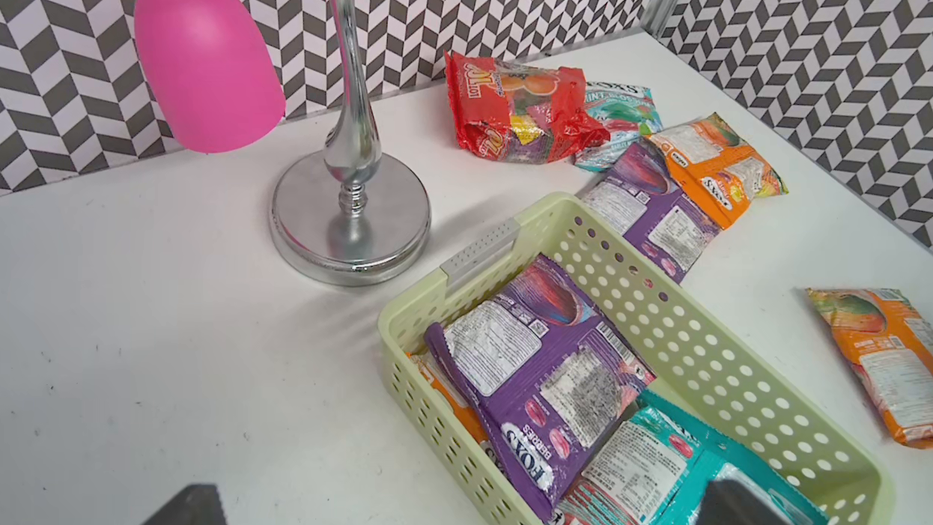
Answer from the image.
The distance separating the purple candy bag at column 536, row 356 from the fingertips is twenty-nine centimetres.
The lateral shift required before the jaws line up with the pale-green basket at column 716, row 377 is twenty-one centimetres to the right.
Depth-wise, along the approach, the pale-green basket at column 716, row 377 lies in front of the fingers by twenty-two centimetres.
